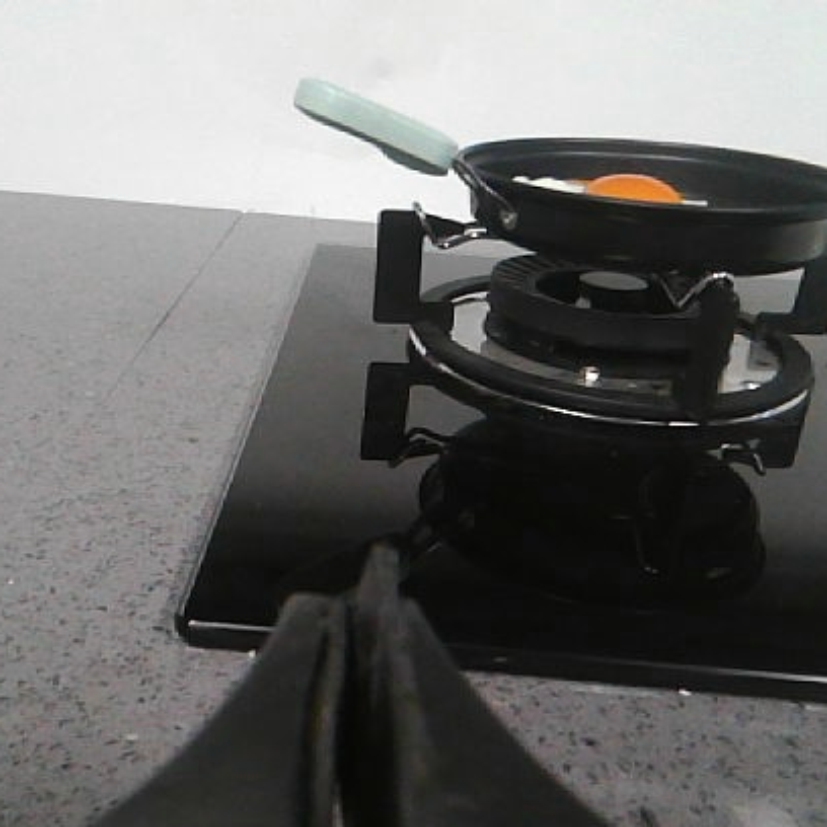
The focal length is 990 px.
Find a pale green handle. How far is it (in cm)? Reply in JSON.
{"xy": [412, 142], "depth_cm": 35.9}
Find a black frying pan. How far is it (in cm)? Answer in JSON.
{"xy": [769, 187], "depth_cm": 46.3}
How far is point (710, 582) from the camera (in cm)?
28.4
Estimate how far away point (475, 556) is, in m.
0.288
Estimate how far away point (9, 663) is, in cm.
23.7
